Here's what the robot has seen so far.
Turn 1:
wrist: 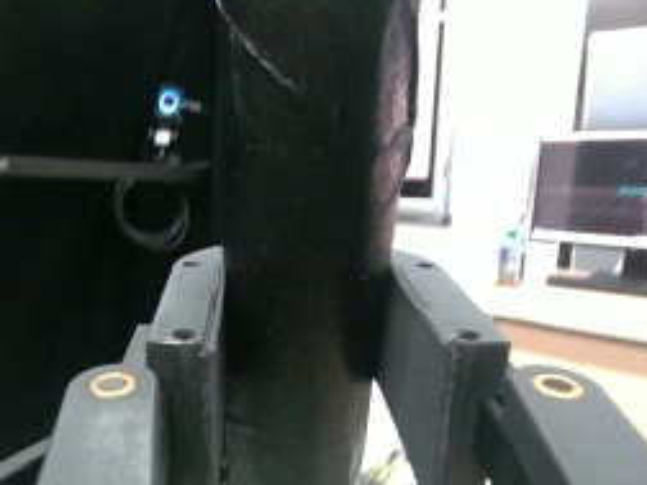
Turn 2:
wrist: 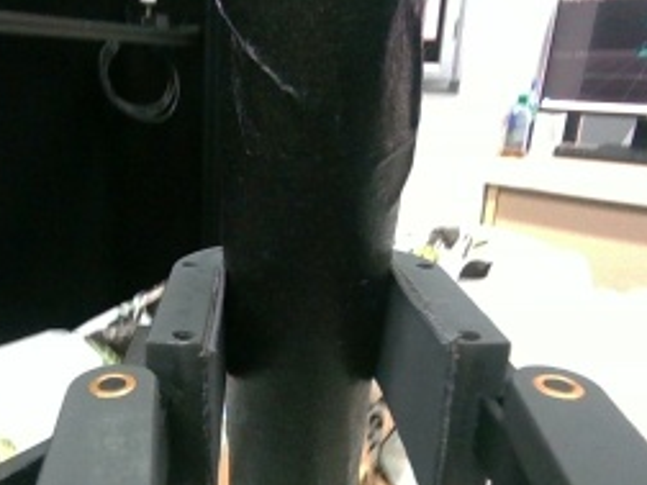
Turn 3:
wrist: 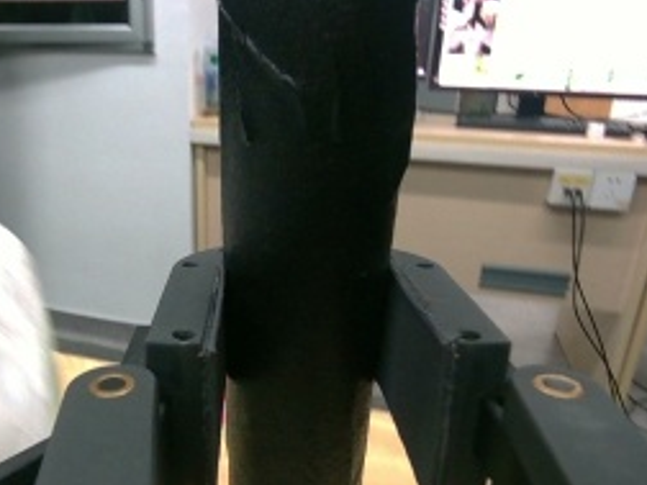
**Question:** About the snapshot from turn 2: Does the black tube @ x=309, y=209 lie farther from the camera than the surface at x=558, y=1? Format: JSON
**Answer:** {"estimate": false}

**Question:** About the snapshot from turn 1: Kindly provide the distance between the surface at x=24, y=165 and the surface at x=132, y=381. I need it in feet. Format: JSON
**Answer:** {"estimate_ft": 4.3}

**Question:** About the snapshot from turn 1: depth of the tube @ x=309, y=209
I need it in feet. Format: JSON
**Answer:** {"estimate_ft": 0.3}

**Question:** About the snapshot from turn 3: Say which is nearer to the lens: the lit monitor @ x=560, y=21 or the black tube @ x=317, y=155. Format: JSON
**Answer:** {"estimate": "black tube"}

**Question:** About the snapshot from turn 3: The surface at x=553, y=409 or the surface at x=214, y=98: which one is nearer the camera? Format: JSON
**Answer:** {"estimate": "surface at x=553, y=409"}

